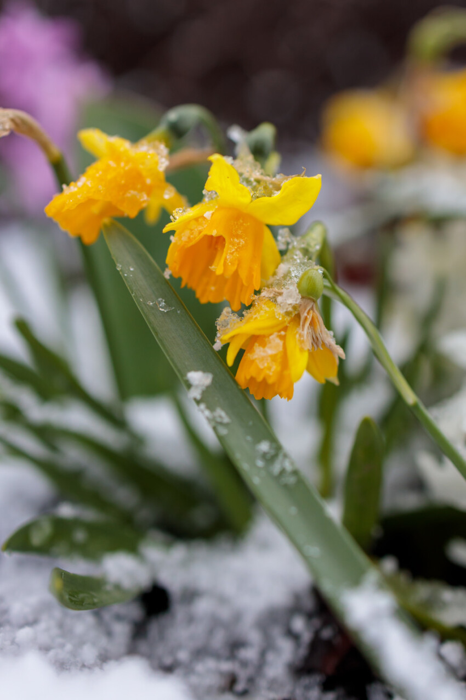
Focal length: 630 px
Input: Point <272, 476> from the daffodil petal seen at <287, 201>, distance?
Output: A straight line from point <272, 476> to the daffodil petal seen at <287, 201> would be 7 centimetres long.
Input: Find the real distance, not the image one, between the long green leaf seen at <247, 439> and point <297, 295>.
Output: A string stretched from the long green leaf seen at <247, 439> to point <297, 295> would measure 4 centimetres.
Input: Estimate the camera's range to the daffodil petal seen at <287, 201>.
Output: The range from the camera to the daffodil petal seen at <287, 201> is 16 centimetres.
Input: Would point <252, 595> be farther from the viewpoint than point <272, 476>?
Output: yep
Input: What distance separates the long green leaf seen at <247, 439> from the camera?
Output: Along the camera's viewing axis, the long green leaf seen at <247, 439> is 15 centimetres out.
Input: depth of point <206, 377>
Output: The camera sees point <206, 377> at a depth of 16 centimetres.
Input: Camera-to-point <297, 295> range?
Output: The distance between the lens and point <297, 295> is 16 centimetres.
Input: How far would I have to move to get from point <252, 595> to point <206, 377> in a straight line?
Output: Point <252, 595> and point <206, 377> sit about 11 centimetres from each other.
